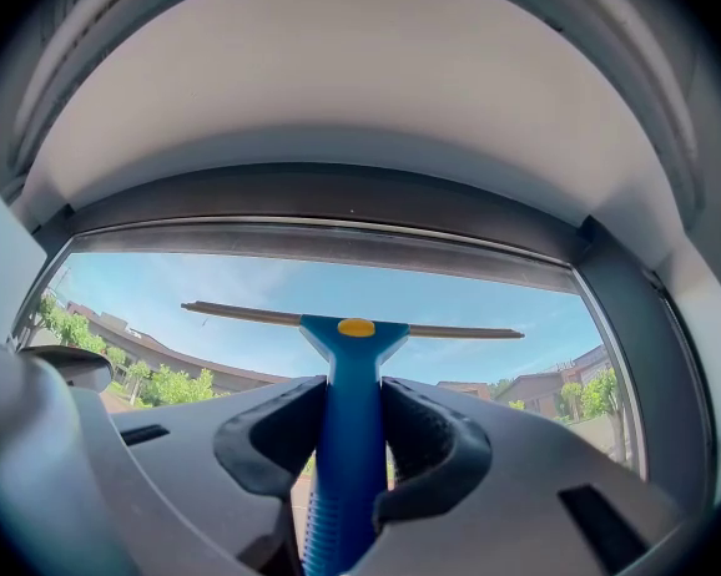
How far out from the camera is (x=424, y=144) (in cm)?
22.3

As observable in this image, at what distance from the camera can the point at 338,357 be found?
0.106 meters

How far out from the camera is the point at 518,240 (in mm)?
288

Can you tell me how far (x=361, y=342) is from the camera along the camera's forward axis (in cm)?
11.7

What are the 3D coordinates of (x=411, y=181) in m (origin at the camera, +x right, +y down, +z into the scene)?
(0.079, -0.165, 0.264)

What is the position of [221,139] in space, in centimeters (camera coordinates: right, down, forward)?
(-21.6, -23.4, 20.6)

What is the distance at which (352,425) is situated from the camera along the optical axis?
0.247 feet

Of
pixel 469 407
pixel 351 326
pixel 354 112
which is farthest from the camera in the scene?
pixel 354 112

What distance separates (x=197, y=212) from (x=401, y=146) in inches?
14.07

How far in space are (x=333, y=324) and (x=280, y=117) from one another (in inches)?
11.23

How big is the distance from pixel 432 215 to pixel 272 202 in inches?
9.93

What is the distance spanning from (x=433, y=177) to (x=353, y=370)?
299 millimetres

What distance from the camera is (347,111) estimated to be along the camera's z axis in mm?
194

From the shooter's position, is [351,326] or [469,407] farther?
[351,326]

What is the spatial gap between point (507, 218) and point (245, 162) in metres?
0.459

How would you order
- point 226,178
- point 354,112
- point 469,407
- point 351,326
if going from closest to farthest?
point 469,407
point 351,326
point 354,112
point 226,178

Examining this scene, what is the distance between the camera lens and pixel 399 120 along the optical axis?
0.200 metres

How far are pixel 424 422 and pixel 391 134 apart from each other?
30.7 cm

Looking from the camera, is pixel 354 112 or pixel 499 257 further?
pixel 499 257

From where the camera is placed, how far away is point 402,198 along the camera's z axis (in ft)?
0.887

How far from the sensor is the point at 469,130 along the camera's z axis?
19.8cm

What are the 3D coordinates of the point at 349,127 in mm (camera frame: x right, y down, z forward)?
(-13, -219, 211)
